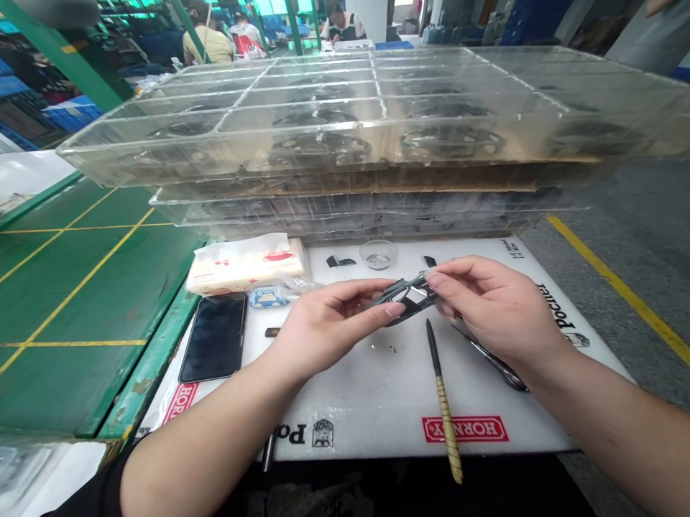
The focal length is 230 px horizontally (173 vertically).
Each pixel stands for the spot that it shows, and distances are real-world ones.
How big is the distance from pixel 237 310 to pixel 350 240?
25.7 centimetres

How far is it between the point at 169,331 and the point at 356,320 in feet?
1.14

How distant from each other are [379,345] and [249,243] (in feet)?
0.90

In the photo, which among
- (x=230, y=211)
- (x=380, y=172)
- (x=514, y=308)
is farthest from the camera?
(x=230, y=211)

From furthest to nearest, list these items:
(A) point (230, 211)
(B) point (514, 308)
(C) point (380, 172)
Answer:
(A) point (230, 211) → (C) point (380, 172) → (B) point (514, 308)

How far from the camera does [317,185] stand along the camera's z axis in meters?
0.27

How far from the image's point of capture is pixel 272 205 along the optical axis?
0.30 metres

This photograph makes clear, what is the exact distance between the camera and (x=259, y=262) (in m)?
0.36

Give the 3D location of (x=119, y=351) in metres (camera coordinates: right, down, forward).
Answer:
(-0.349, 0.192, 0.364)

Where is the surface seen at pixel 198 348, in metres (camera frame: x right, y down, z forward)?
(-0.208, 0.170, 0.331)

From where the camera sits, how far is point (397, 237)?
439mm

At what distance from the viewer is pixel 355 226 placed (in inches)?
13.97

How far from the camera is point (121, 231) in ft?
1.91

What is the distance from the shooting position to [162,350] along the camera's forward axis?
354mm

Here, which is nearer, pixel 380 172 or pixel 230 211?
pixel 380 172

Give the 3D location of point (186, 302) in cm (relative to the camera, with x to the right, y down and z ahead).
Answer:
(-27.8, 10.2, 41.0)

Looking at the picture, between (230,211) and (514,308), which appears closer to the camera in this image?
(514,308)

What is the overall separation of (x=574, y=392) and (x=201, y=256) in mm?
471

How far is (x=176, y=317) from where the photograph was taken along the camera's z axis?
0.39 meters

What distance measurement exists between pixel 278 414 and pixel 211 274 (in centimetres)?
25.6

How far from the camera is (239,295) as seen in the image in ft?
1.26

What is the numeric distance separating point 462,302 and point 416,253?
230 millimetres
